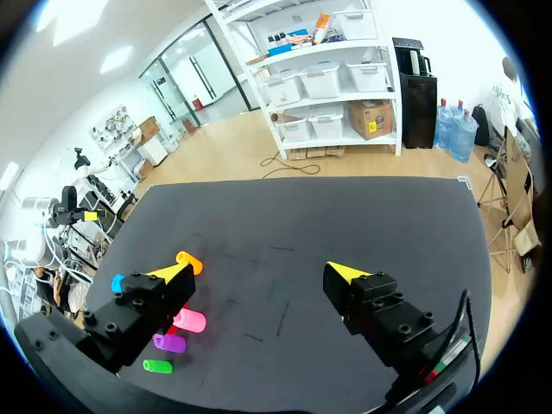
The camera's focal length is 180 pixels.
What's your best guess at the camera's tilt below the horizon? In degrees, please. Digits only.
45

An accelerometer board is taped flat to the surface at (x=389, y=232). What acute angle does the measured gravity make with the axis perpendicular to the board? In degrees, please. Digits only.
0

